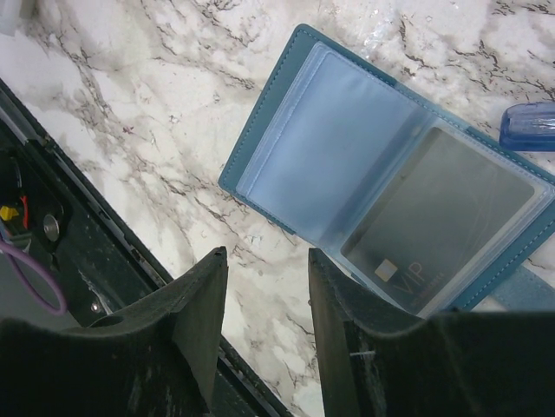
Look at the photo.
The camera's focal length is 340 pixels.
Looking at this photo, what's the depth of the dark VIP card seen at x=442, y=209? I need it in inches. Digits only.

6.6

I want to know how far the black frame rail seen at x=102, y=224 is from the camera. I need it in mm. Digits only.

340

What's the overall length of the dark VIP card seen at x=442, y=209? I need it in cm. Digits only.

8.5

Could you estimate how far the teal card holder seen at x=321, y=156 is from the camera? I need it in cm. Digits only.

18.7

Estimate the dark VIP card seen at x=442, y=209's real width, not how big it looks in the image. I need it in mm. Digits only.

55

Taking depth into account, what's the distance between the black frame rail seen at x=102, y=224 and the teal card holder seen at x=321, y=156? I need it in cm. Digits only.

25.7

